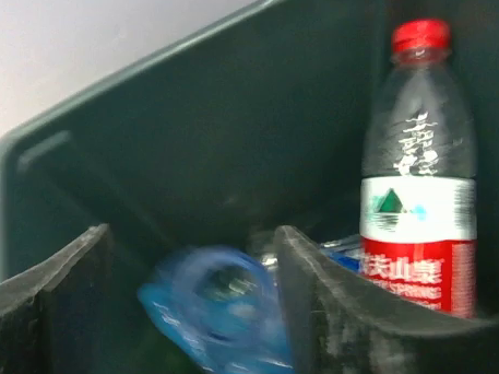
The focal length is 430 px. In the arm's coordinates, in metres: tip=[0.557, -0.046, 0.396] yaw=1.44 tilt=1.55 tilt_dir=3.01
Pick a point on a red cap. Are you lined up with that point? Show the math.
Red cap: pixel (419, 33)
Spot straight below the gripper: (280, 361)
Error right in the image ≈ 0.130 m
Error up in the image ≈ 0.172 m
Image right, in the arm's axes = (cos(yaw), sin(yaw)) = (cos(1.44), sin(1.44)) = (0.130, 0.991)
Image up, in the arm's axes = (-sin(yaw), cos(yaw)) = (-0.991, 0.130)
Move = error right · image right + error up · image up = 0.130 · (0.130, 0.991) + 0.172 · (-0.991, 0.130) = (-0.154, 0.151) m
New position = tip + move = (0.557, -0.046) + (-0.154, 0.151) = (0.403, 0.105) m
Distance to move = √((-0.154)² + 0.151²) = 0.216 m
Lined up (within 0.02 m)? 0.216 ≥ 0.02, so no
